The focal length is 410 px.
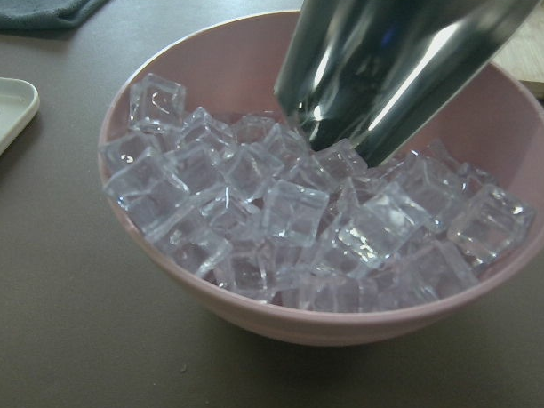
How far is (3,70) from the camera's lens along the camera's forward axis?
383 millimetres

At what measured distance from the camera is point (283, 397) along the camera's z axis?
0.20m

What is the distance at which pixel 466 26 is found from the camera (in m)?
0.17

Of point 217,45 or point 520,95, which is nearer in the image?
point 520,95

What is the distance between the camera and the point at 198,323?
226mm

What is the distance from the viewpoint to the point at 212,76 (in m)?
0.24

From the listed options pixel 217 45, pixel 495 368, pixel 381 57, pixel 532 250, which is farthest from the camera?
pixel 217 45

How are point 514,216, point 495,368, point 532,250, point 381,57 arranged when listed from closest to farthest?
1. point 532,250
2. point 514,216
3. point 381,57
4. point 495,368

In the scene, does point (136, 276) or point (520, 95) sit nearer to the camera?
point (520, 95)

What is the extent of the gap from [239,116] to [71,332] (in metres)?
0.15

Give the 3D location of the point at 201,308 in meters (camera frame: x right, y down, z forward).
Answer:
(-0.040, 0.059, 0.232)

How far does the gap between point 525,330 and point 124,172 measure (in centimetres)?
22.1

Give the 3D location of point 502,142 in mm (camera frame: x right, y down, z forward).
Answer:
(114, -30, 205)

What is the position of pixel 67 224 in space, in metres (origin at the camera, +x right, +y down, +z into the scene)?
(-0.134, 0.013, 0.270)

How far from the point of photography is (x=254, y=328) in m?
0.15

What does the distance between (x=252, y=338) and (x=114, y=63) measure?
298mm

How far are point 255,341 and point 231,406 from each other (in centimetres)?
3.4

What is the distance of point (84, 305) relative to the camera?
233 millimetres

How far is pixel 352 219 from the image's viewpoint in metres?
0.18

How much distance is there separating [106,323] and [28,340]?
41 mm

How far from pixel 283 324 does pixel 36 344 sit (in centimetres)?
16.0

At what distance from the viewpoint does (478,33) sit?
0.574 feet
